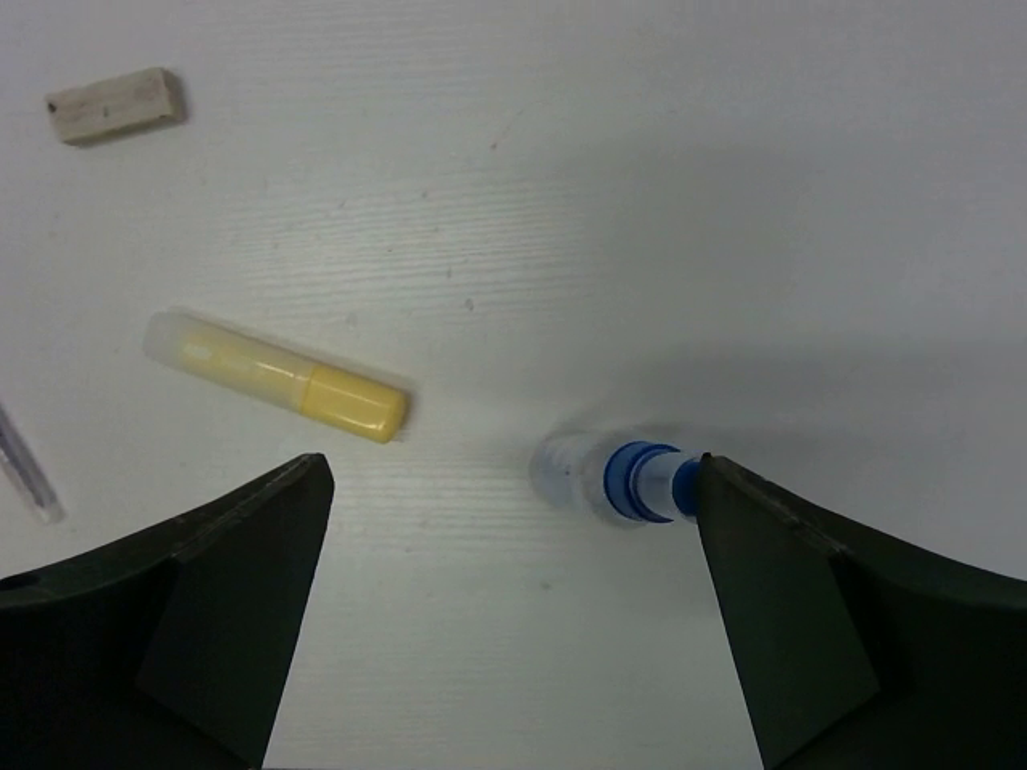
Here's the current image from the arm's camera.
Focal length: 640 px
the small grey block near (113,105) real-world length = 5.6 cm.
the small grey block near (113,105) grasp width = 2.4 cm.
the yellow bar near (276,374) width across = 2.6 cm.
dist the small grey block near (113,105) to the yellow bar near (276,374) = 13.4 cm.
